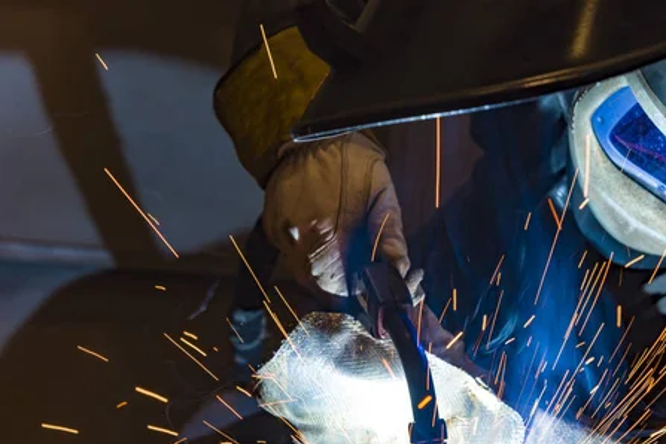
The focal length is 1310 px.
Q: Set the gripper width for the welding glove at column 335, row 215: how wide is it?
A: approx. 135 millimeters
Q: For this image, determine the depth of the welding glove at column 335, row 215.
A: approx. 1136 millimeters
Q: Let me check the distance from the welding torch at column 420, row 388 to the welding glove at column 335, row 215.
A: approx. 203 millimeters
